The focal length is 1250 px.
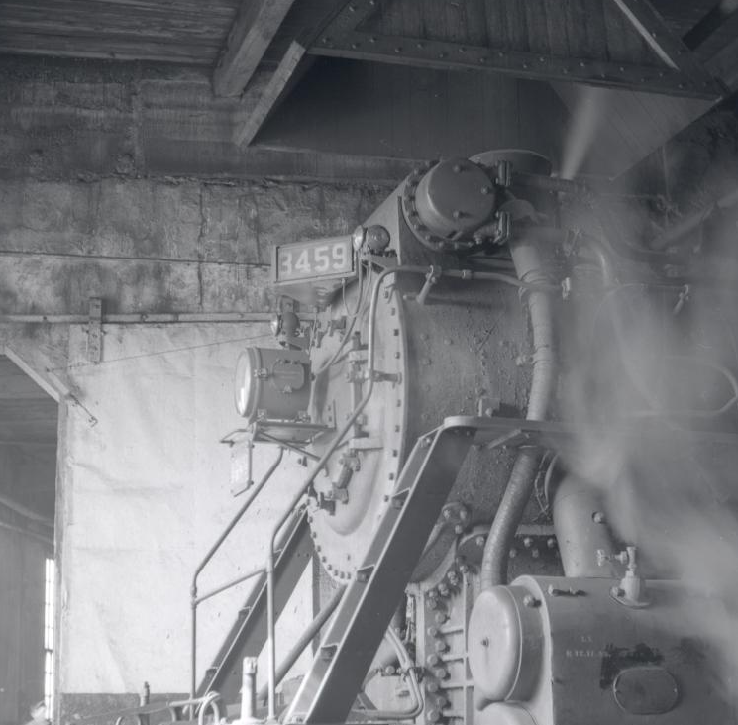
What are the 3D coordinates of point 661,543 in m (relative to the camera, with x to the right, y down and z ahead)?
(1.19, 0.73, 5.00)

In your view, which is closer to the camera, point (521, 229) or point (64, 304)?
point (521, 229)

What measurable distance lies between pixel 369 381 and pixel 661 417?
4.09 feet

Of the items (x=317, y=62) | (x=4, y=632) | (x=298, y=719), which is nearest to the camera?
(x=298, y=719)

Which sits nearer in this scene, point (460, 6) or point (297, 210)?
point (460, 6)

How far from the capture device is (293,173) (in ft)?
31.8

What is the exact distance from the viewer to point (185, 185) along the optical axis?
9.59m

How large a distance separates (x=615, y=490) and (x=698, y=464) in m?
0.36

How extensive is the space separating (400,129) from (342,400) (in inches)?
155

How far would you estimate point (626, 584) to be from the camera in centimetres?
444

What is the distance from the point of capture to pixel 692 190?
10.1 m

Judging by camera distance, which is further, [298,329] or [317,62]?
[317,62]

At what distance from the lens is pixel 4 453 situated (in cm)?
1954

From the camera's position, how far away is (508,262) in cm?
556

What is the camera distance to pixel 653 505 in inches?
198

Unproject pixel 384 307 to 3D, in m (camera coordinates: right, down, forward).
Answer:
(0.07, -0.24, 5.48)

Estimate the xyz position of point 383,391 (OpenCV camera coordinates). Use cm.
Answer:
(6, 13, 541)

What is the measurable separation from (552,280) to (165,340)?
4.74 metres

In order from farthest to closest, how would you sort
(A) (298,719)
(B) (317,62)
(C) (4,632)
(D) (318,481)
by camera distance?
(C) (4,632), (B) (317,62), (D) (318,481), (A) (298,719)

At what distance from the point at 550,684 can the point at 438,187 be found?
2157 millimetres

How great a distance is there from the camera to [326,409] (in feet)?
19.7

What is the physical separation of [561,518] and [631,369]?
0.74 meters

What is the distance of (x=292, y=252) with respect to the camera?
20.2 feet
